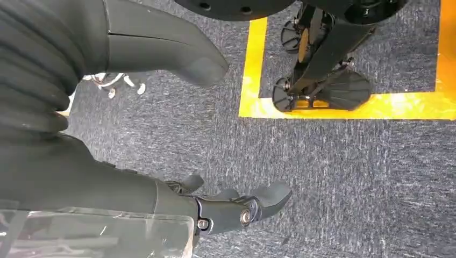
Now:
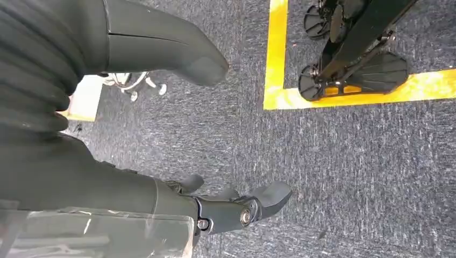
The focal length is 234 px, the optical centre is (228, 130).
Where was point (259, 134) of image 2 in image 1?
[233, 140]
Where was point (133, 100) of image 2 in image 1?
[110, 97]
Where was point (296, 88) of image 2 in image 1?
[270, 98]
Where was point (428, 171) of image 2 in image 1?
[382, 185]
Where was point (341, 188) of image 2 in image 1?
[306, 197]
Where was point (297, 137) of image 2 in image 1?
[268, 146]
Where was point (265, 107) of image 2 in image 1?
[240, 114]
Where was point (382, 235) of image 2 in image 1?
[338, 242]
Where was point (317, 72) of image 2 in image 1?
[289, 85]
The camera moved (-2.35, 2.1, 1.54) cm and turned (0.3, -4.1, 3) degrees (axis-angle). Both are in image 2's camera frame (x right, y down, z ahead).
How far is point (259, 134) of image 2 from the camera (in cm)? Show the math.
Same point in image 1: (233, 140)
Lens distortion: small
Without the rotation = (233, 140) rotated by (-0.3, 4.1, -3) degrees = (250, 141)
Shift in x = 250 - 259 = -9 px, too small to triangulate
Depth by eye ≈ 67.2 cm
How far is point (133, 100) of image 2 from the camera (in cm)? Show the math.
Same point in image 1: (110, 97)
Lens distortion: small
Without the rotation = (110, 97) rotated by (-0.3, 4.1, -3) degrees = (129, 105)
Shift in y = 105 - 100 = 5 px, too small to triangulate
Depth by eye ≈ 102.9 cm
